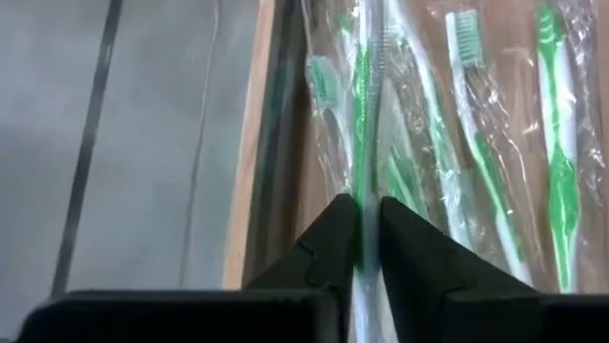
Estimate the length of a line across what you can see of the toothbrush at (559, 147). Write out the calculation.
True span ≈ 1.3 cm
Endpoints: (546, 148), (575, 146)
Apparent span = √((575 − 546)² + (148 − 146)²) = 29 px
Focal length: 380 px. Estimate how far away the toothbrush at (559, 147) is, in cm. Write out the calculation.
Distance = focal length × true span / apparent span = 380 × 1.3 / 29 = 17.0 cm
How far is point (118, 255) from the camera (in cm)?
134.5
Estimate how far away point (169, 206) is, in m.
1.308
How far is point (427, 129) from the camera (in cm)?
18.2
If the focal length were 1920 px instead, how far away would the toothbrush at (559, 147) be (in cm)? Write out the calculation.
Distance = focal length × true span / apparent span = 1920 × 1.3 / 29 = 86.1 cm
